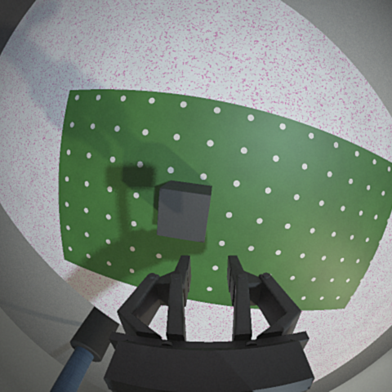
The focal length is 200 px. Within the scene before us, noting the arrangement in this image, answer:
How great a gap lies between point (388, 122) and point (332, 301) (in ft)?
0.970

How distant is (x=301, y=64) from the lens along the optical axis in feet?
0.554

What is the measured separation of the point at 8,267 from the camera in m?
1.564

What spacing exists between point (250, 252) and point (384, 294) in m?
0.341

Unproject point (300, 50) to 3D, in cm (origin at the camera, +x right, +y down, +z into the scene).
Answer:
(12.0, -17.3, 16.4)

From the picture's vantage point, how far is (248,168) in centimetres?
20.5

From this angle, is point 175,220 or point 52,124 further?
point 52,124

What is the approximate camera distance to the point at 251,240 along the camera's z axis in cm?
22.3

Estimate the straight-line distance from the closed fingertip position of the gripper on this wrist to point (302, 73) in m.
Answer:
0.226

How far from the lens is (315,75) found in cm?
17.0

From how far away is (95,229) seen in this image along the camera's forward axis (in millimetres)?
243

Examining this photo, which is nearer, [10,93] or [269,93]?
[269,93]

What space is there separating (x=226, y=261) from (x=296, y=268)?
0.318 feet

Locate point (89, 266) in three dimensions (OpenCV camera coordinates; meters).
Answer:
(-0.166, 0.108, 0.261)

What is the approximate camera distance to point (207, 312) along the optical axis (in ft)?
0.847

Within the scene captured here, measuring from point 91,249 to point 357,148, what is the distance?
1.271 ft

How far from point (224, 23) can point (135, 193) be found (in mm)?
231

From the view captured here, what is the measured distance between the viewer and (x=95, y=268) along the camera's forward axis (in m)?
0.260

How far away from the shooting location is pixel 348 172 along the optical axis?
0.627ft

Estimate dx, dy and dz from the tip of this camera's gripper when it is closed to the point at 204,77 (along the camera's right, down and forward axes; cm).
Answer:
(-0.2, -18.2, 4.5)

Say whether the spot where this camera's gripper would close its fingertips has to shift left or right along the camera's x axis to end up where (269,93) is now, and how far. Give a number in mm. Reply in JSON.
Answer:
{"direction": "right", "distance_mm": 69}

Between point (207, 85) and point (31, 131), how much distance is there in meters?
0.274

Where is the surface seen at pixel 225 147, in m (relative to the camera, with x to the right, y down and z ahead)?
(0.031, -0.052, 0.202)

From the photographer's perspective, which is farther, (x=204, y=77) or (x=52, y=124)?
(x=52, y=124)
